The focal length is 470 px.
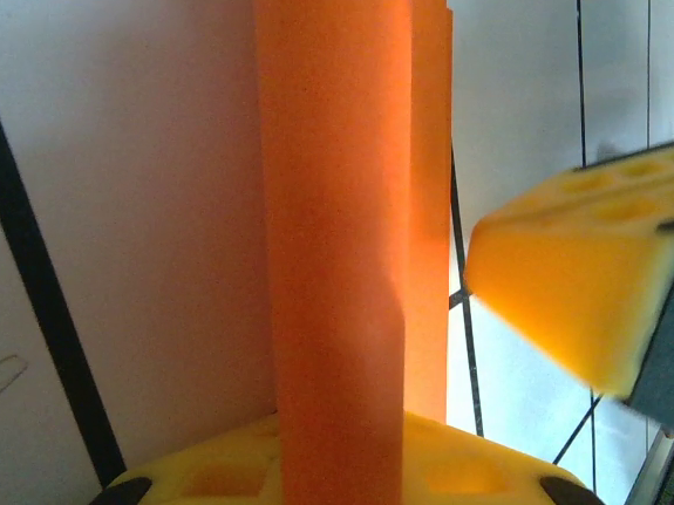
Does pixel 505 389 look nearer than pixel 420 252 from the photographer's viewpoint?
No

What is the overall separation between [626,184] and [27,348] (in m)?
0.114

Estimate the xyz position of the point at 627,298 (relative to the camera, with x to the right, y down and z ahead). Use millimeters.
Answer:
(50, 8, 79)

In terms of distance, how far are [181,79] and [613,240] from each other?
0.077 metres

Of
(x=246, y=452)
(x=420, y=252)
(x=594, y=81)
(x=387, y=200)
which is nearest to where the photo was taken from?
(x=387, y=200)

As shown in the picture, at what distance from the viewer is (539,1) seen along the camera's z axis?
6.09 inches

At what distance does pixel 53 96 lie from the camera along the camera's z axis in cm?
6.1

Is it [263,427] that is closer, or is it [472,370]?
[263,427]

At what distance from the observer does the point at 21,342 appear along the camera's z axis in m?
0.060

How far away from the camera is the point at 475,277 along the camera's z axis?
0.345ft

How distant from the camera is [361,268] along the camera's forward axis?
0.046m

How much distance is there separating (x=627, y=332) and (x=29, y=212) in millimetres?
96

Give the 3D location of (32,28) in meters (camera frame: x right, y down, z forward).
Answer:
(-0.039, -0.029, 0.059)

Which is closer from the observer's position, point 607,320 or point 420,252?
point 607,320

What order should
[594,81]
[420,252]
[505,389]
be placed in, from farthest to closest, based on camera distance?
1. [594,81]
2. [505,389]
3. [420,252]

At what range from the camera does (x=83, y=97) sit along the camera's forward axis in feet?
0.208

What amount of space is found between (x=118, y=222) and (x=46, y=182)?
0.035 ft

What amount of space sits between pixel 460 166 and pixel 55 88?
9.9cm

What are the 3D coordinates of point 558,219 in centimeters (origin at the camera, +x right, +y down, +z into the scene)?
(4.5, -0.7, 9.3)

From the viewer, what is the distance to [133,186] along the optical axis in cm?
6.9

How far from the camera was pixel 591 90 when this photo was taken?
7.59 inches

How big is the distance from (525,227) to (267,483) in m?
0.068

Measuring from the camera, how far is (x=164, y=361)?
74 mm
